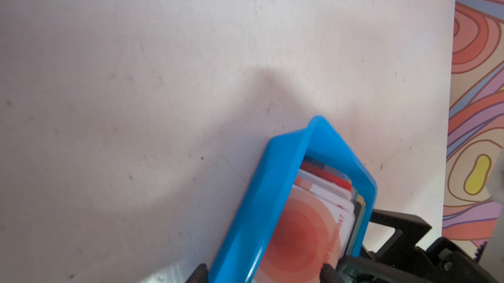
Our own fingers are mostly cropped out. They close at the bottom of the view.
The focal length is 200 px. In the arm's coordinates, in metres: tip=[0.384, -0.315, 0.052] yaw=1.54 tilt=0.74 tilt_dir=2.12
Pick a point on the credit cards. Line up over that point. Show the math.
Credit cards: pixel (298, 236)
Where the gripper would land: (263, 278)
Error right in the image ≈ 0.020 m
Error up in the image ≈ 0.016 m
Image right, in the arm's axes = (cos(yaw), sin(yaw)) = (cos(1.54), sin(1.54)) = (0.031, 1.000)
Image up, in the arm's axes = (-sin(yaw), cos(yaw)) = (-1.000, 0.031)
Move = error right · image right + error up · image up = 0.020 · (0.031, 1.000) + 0.016 · (-1.000, 0.031) = (-0.015, 0.020) m
New position = tip + move = (0.384, -0.315) + (-0.015, 0.020) = (0.369, -0.295) m
Length of the move = √((-0.015)² + 0.020²) = 0.025 m
Lined up before the move (within 0.02 m)? 0.025 ≥ 0.02, so no
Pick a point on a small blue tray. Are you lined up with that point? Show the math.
Small blue tray: pixel (246, 236)
Where the gripper would land: (263, 278)
Error right in the image ≈ -0.003 m
Error up in the image ≈ 0.017 m
Image right, in the arm's axes = (cos(yaw), sin(yaw)) = (cos(1.54), sin(1.54)) = (0.031, 1.000)
Image up, in the arm's axes = (-sin(yaw), cos(yaw)) = (-1.000, 0.031)
Move = error right · image right + error up · image up = -0.003 · (0.031, 1.000) + 0.017 · (-1.000, 0.031) = (-0.017, -0.002) m
New position = tip + move = (0.384, -0.315) + (-0.017, -0.002) = (0.367, -0.317) m
Length of the move = √((-0.017)² + (-0.002)²) = 0.017 m
Lined up (within 0.02 m)? 0.017 < 0.02, so yes
